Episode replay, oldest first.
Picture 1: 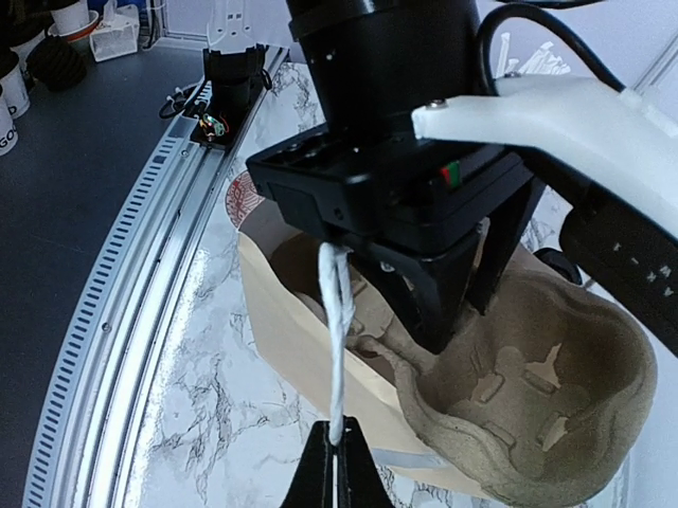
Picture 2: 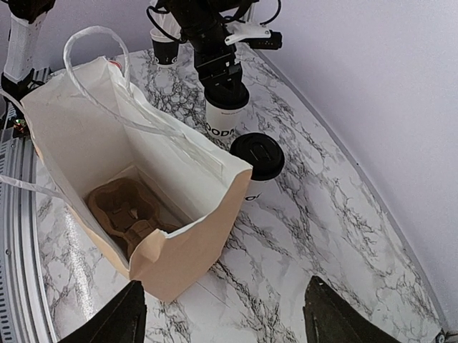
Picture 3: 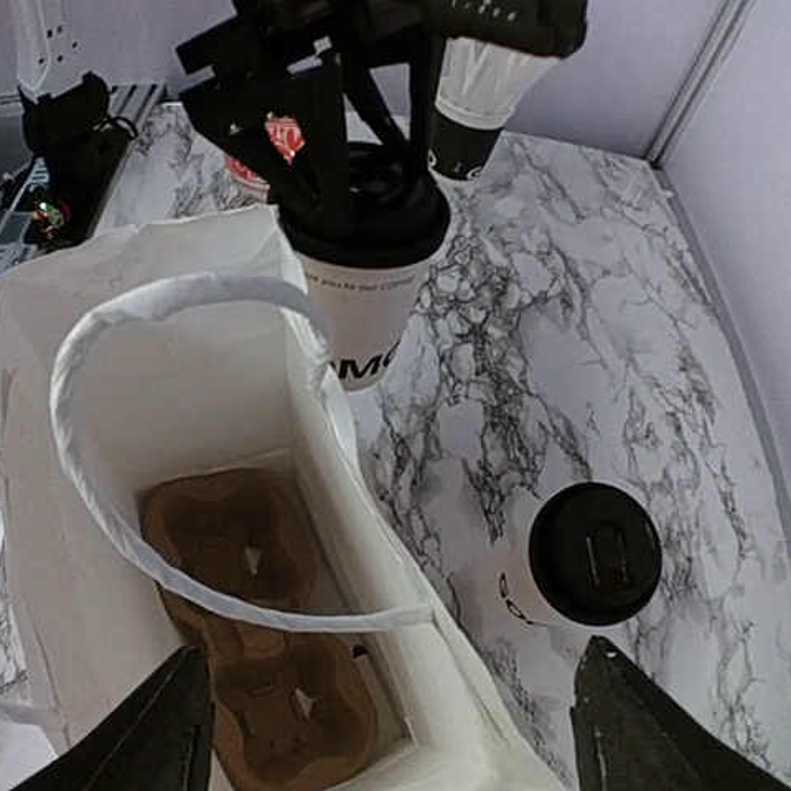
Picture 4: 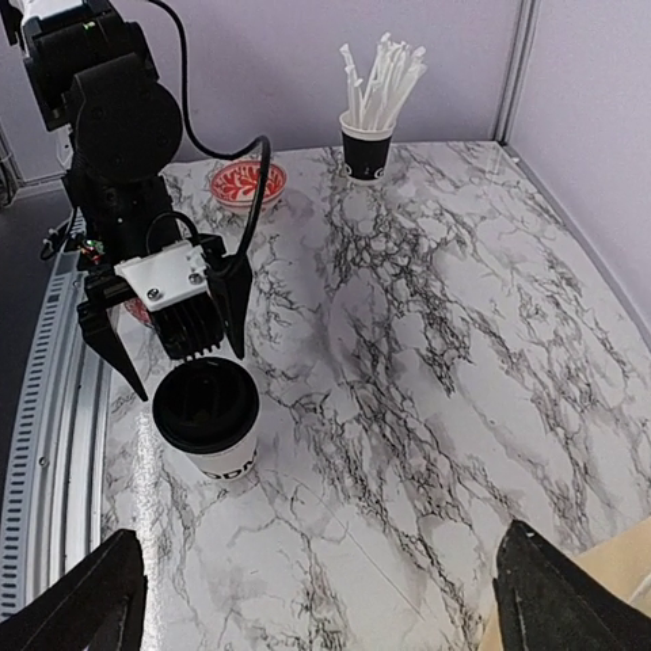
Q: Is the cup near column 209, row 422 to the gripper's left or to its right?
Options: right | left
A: left
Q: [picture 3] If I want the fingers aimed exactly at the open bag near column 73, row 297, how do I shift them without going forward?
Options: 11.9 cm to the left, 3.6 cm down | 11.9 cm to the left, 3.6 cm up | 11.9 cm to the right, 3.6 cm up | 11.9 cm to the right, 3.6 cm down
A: 11.9 cm to the left, 3.6 cm up
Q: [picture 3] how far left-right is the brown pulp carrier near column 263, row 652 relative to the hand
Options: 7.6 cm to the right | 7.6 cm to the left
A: 7.6 cm to the left
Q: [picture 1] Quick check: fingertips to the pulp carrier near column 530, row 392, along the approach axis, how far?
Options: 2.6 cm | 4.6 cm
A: 4.6 cm
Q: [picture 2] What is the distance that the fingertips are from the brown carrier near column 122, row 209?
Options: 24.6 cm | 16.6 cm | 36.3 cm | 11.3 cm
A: 36.3 cm
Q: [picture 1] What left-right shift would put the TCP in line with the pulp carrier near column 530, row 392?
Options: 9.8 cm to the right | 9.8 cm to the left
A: 9.8 cm to the right
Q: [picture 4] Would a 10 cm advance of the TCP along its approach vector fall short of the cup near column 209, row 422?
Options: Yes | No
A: Yes
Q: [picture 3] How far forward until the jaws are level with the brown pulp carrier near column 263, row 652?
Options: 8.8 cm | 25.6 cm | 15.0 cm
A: 15.0 cm
